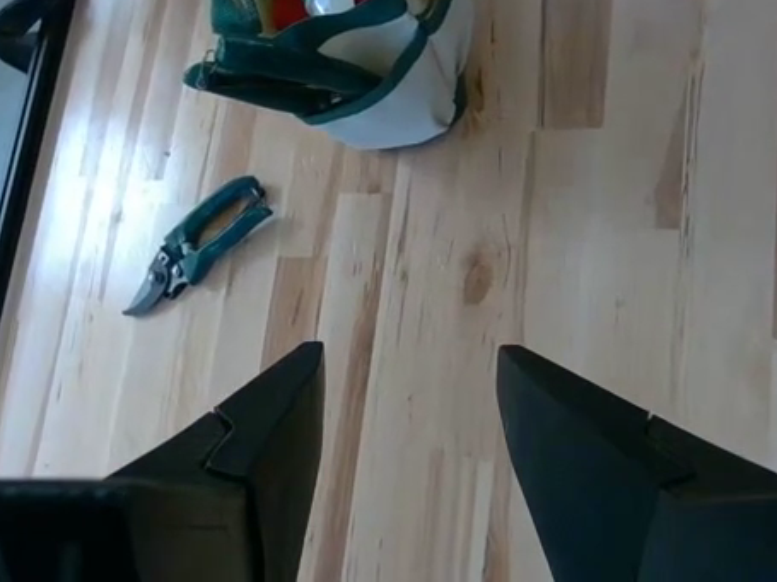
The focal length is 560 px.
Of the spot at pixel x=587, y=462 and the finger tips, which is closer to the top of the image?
The finger tips are closer to the top edge than the spot at pixel x=587, y=462.

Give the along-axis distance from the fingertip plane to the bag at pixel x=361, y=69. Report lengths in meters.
0.207 meters more.

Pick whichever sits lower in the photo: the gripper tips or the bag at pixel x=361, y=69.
In the photo, the gripper tips appear lower than the bag at pixel x=361, y=69.

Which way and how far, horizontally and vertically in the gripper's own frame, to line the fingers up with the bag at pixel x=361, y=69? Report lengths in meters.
You'd move 0.010 meters to the left and 0.060 meters up.

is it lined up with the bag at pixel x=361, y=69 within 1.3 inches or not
No.

